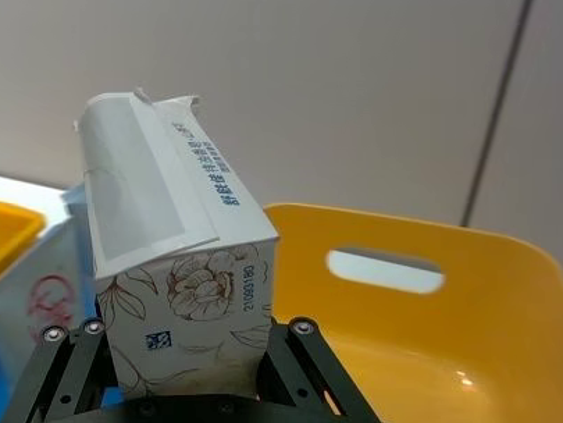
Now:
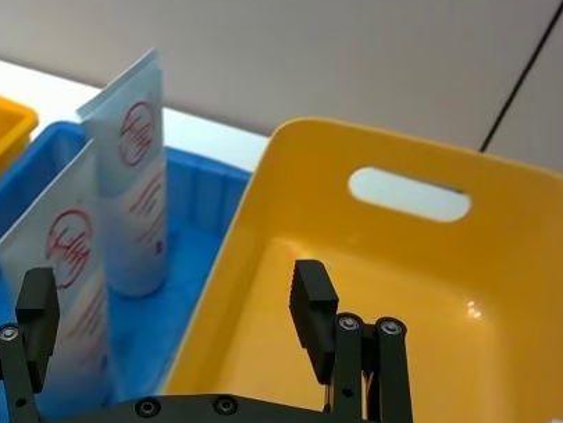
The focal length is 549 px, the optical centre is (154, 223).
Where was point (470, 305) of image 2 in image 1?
[460, 375]
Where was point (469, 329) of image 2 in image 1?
[461, 400]
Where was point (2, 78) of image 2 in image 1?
[21, 195]
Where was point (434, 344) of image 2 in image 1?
[427, 415]
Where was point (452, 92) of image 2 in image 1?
[421, 179]
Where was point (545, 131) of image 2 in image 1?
[513, 209]
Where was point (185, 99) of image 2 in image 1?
hidden
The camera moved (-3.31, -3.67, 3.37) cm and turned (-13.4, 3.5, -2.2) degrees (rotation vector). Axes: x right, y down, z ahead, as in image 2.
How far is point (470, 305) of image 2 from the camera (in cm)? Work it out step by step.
Same point in image 1: (460, 375)
Lens distortion: small
Without the rotation = (460, 375) rotated by (13.4, -3.5, 2.2) degrees = (404, 251)
Parallax in x = 404 − 470 = -66 px
Pixels from centre = 404 − 154 = 250 px
Depth = (focal length × move right − pixels from centre × move ahead) ÷ parallax = (549 × (-3.31) − 250 × 3.37) ÷ (-66) = (-1817.19 − 842.5) ÷ (-66) = -2659.69 ÷ (-66) = 40.3 cm
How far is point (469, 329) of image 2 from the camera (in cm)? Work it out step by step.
Same point in image 1: (461, 400)
Lens distortion: small
Without the rotation = (461, 400) rotated by (13.4, -3.5, 2.2) degrees = (401, 273)
Parallax in x = 401 − 469 = -68 px
Pixels from centre = 401 − 154 = 247 px
Depth = (focal length × move right − pixels from centre × move ahead) ÷ parallax = (549 × (-3.31) − 247 × 3.37) ÷ (-68) = (-1817.19 − 832.39) ÷ (-68) = -2649.58 ÷ (-68) = 39.0 cm
